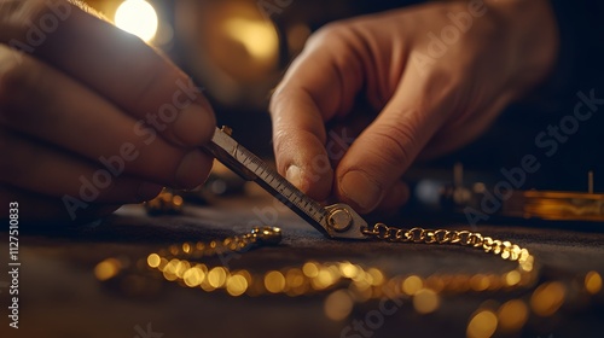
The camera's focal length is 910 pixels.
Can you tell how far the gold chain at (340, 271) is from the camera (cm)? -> 33.6 cm
